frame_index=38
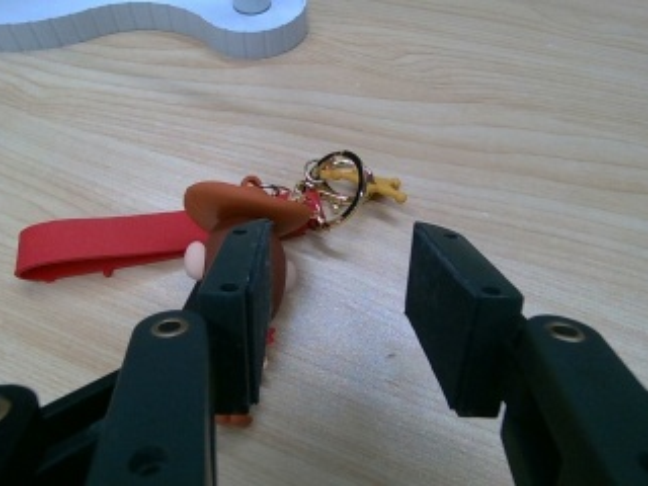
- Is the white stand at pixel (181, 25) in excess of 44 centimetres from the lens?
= No
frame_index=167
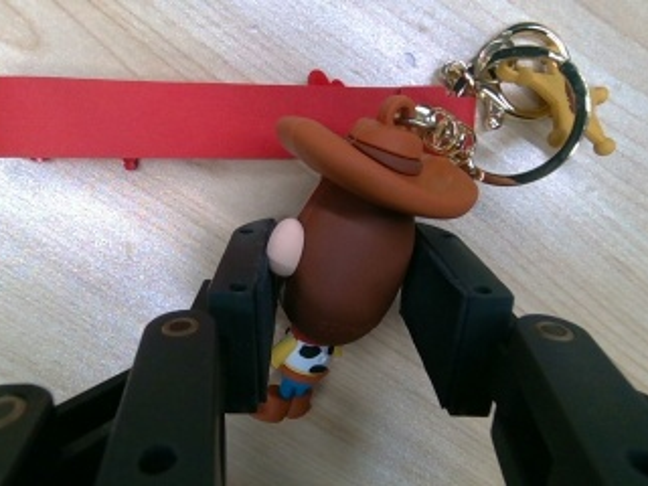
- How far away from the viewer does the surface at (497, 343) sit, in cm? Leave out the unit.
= 7.3
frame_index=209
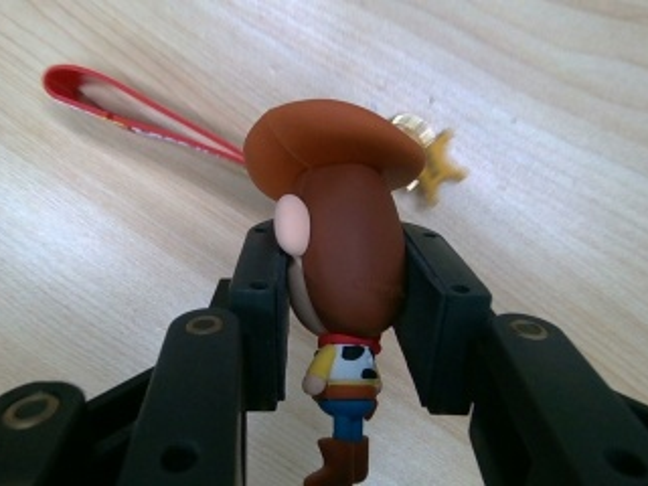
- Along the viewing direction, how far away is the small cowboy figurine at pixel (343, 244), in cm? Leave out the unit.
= 8.8
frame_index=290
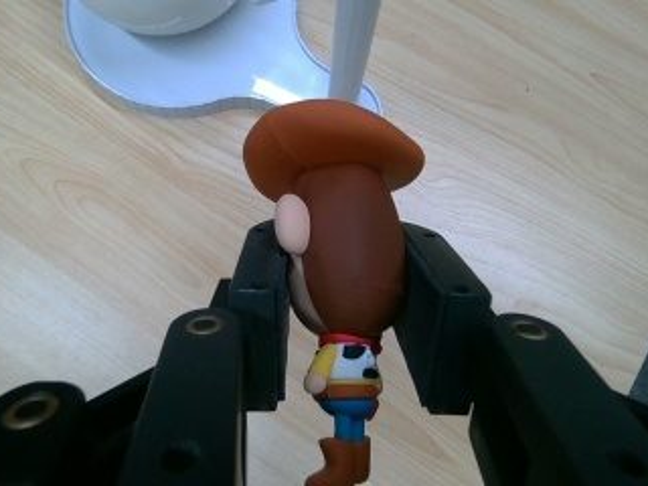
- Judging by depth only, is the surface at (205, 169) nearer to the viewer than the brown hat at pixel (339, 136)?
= No
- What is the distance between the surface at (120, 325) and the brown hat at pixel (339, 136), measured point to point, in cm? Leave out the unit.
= 24.5
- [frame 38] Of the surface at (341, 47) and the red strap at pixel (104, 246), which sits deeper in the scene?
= surface at (341, 47)
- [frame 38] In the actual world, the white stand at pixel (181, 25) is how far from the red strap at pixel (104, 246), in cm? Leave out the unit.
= 14.4
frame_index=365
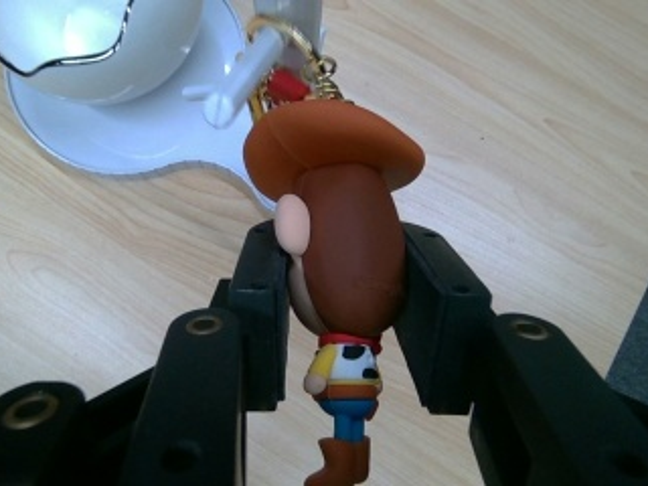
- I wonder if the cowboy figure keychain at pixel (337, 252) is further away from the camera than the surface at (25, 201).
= No
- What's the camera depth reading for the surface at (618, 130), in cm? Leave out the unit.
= 34.0
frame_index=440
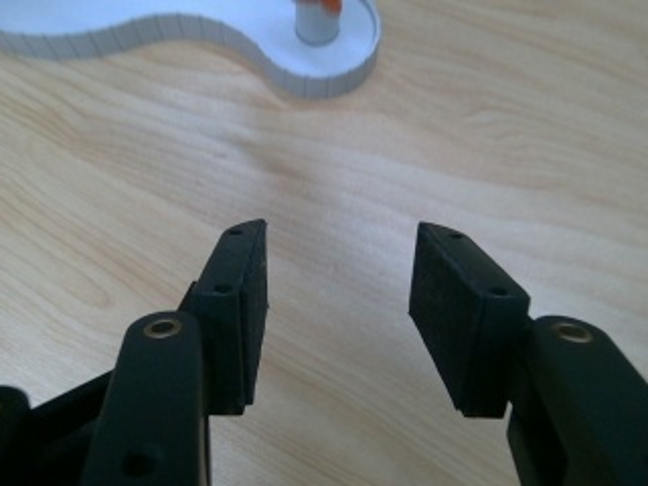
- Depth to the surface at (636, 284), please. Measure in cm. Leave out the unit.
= 18.7
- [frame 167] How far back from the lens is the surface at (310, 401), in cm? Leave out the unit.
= 11.3
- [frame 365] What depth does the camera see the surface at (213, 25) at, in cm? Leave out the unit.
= 31.2
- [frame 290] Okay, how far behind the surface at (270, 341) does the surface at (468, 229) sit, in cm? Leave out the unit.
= 22.8
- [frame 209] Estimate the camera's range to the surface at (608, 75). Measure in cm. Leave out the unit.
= 17.5
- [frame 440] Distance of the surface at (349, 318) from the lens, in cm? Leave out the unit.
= 17.4
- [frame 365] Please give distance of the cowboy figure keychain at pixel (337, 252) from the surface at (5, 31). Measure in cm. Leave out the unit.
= 28.5
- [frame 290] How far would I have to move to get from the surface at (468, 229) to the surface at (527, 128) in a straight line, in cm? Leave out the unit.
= 9.0
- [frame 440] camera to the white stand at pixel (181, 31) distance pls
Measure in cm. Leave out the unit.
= 20.6
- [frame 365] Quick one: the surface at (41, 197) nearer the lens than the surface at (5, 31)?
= No
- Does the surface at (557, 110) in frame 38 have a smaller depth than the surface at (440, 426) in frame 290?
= Yes
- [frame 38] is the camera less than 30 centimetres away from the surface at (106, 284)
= Yes
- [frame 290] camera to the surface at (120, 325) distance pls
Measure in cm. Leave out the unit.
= 28.0
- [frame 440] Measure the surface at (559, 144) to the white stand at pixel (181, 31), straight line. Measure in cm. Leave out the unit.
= 18.4
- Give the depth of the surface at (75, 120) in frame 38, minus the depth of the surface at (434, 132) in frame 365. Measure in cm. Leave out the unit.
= -13.2
